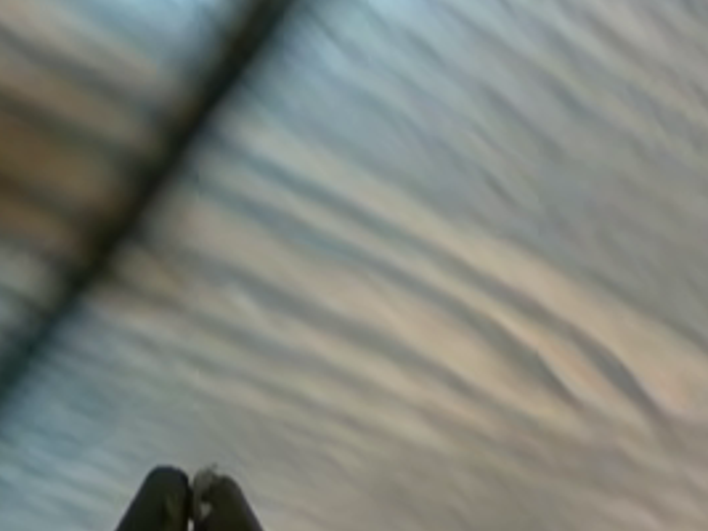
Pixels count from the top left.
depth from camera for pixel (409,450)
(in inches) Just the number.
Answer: 5.3
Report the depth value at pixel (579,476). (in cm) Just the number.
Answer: 15.1
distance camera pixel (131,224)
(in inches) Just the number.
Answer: 4.0
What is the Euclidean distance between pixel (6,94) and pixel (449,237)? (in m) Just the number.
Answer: 0.061
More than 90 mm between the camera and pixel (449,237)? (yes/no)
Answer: Yes.
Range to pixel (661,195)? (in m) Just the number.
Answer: 0.129
